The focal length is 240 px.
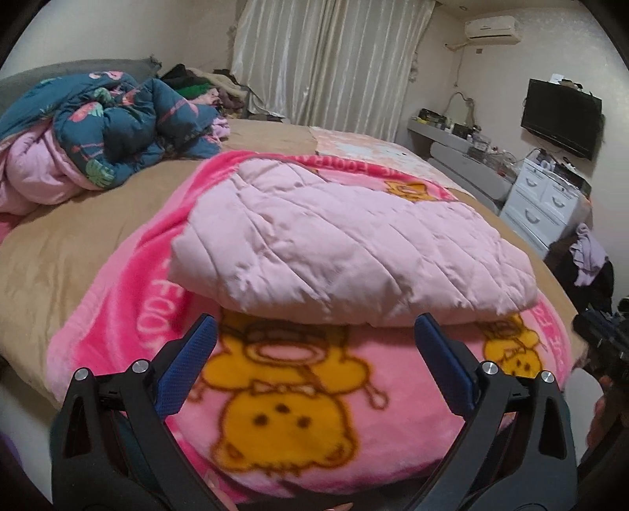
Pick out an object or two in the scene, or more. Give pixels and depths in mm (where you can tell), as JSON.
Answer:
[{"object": "tan sheet", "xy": [79, 244]}, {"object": "folded pale pink quilted garment", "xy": [345, 244], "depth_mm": 264}]

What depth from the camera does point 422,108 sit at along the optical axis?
8.456 ft

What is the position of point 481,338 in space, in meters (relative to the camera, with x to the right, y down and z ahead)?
(0.264, 0.140, 0.296)

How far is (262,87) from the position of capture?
233.5 centimetres

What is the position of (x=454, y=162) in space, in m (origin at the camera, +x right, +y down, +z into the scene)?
(1.326, -0.829, 1.901)

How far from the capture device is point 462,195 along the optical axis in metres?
0.931

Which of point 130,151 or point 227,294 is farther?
point 130,151

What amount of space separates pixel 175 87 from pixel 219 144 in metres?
1.426

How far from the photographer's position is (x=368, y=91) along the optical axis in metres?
2.421

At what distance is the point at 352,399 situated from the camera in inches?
8.76

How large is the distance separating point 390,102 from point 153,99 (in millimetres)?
2752

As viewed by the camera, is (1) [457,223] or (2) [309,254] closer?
(2) [309,254]

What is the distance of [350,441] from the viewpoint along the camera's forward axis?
18.8 centimetres

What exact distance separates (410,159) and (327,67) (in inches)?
70.85

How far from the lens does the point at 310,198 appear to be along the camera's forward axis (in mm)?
323

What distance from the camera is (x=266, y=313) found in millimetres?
242

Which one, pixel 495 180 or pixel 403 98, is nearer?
pixel 495 180

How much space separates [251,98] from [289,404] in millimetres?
2958
